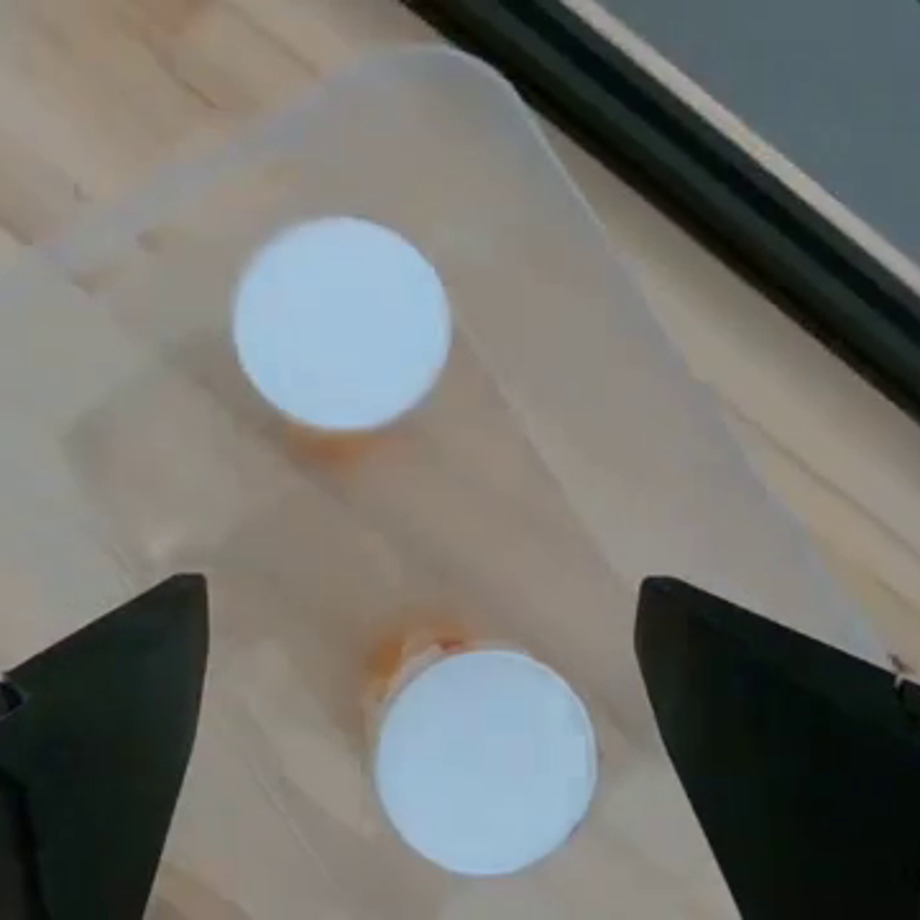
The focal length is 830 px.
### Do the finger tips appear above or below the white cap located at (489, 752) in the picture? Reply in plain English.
The finger tips appear above the white cap located at (489, 752) in the picture.

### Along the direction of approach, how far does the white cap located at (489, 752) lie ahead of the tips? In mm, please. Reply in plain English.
The forward distance from the fingertips along the gripper's pointing direction to the white cap located at (489, 752) is 38 millimeters.

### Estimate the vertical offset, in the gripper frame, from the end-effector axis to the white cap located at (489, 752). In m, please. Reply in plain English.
The up/down offset of the white cap located at (489, 752) from the tool axis, in the gripper's own frame, is 0.056 meters down.

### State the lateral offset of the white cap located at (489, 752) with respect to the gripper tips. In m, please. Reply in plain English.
The horizontal offset in the image from the tool tip to the white cap located at (489, 752) is 0.016 meters to the right.

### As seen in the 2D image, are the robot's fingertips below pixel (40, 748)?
No.

